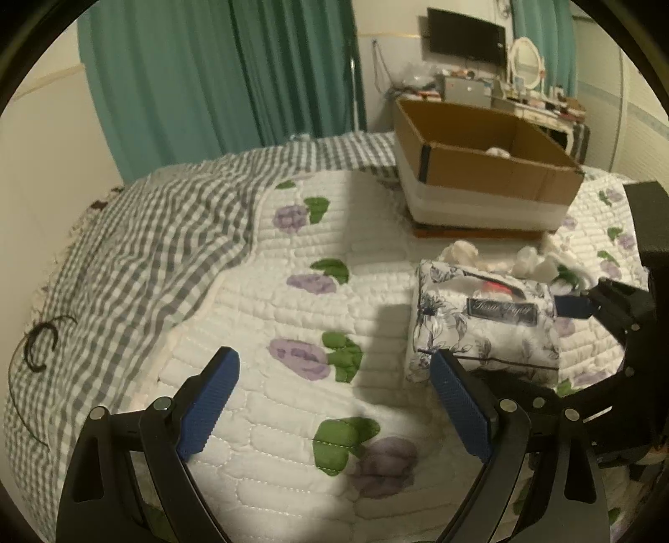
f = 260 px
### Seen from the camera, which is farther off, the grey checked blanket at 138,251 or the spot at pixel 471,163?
The grey checked blanket at 138,251.

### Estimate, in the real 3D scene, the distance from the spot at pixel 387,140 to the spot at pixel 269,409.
About 49.0 centimetres.

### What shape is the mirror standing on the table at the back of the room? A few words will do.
Oval, on a stand

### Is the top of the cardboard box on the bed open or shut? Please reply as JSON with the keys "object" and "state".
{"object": "cardboard box", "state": "open"}

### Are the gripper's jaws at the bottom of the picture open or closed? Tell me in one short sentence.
The gripper is open, with a wide gap between its jaws.

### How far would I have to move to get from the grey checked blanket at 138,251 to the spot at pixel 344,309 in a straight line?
About 26.6 centimetres.

